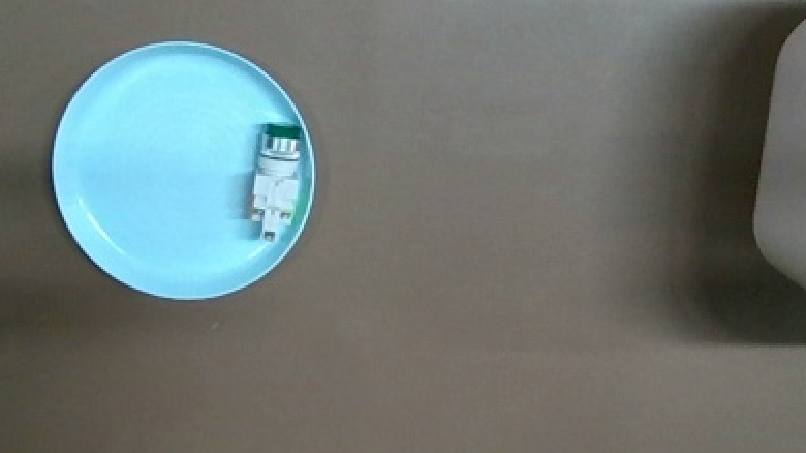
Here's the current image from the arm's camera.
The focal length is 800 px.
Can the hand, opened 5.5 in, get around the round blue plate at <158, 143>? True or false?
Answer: false
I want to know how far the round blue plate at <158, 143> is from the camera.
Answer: Close to 0.575 m.
